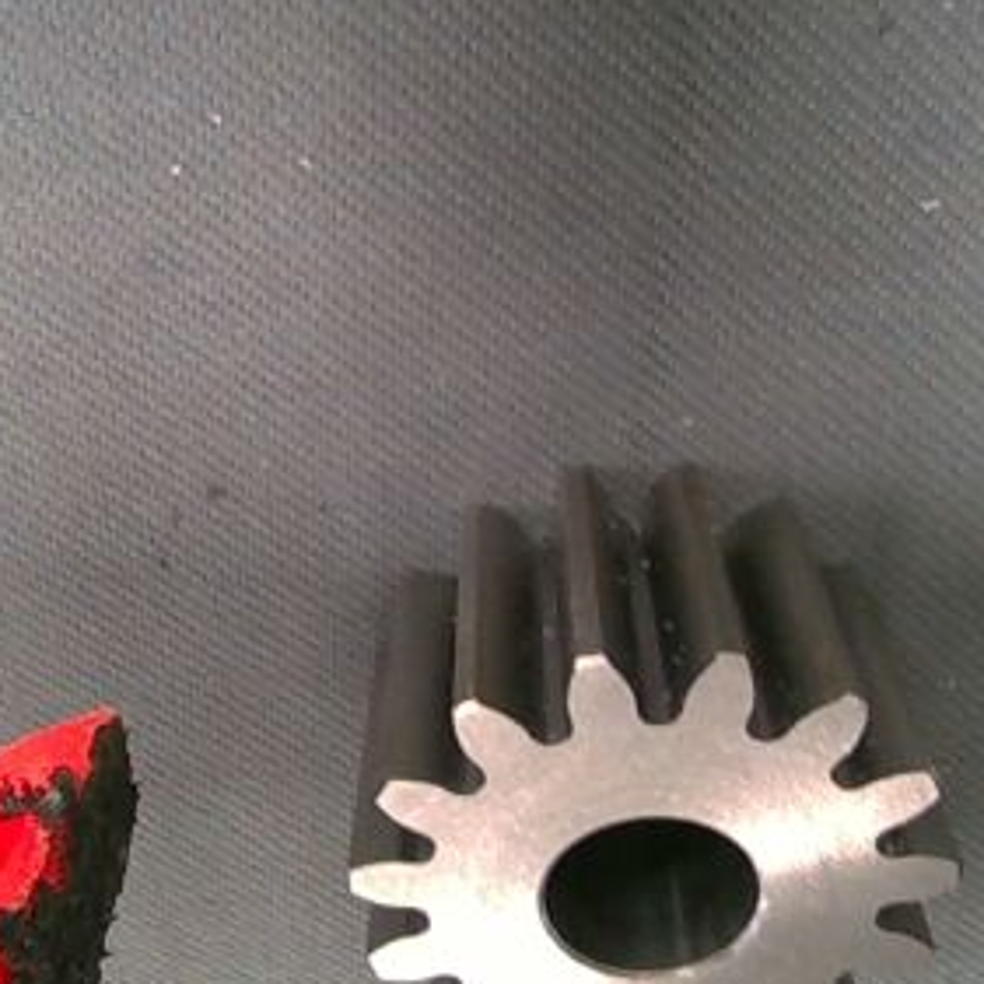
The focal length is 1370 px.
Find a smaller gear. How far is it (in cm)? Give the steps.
Pixel: (653, 810)
Edge pixels: (355, 889), (894, 691)
Size in pixels = √((894 - 355)² + (889 - 691)²) = 574 px
Physical size ≈ 4.0 cm
Depth = focal length · physical size / size in pixels = 1370 · 4.0 / 574 = 9.5 cm
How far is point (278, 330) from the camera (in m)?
0.10
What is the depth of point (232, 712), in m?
0.12
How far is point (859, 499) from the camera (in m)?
0.11
